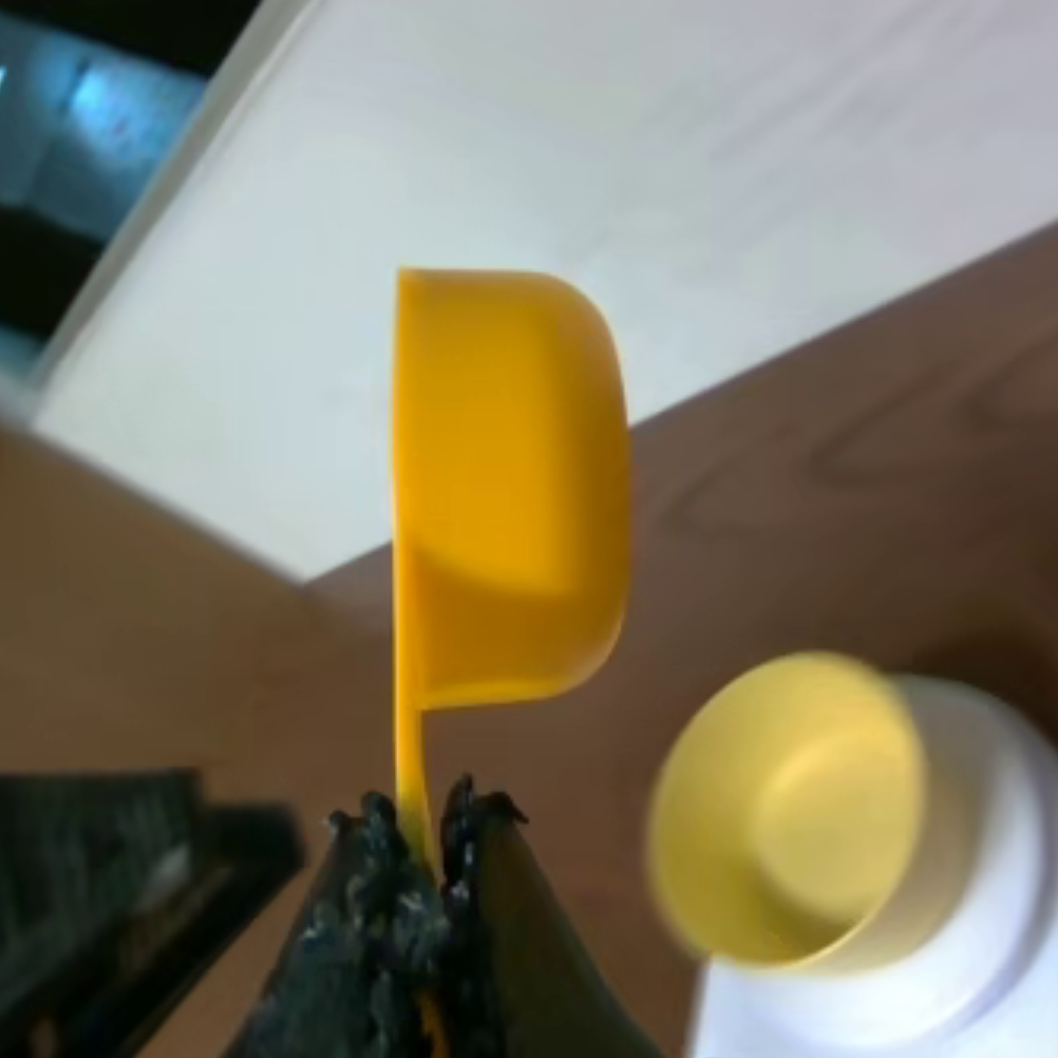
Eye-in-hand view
[INFO] nearer the camera, the bright yellow plastic scoop near [508, 384] or the pale yellow bowl: bright yellow plastic scoop
[INFO] the pale yellow bowl grasp width (centimeters): 11.7
[INFO] the white scale distance from viewpoint (centimeters): 33.8
